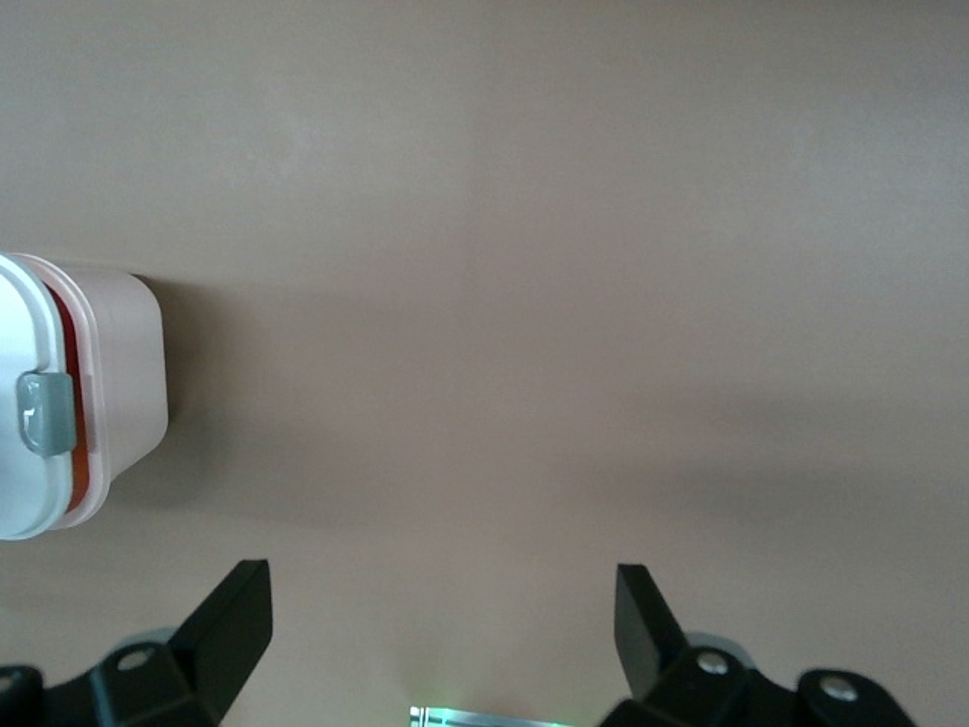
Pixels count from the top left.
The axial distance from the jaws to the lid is twenty-nine centimetres.
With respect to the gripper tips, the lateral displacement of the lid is thirty-four centimetres left.
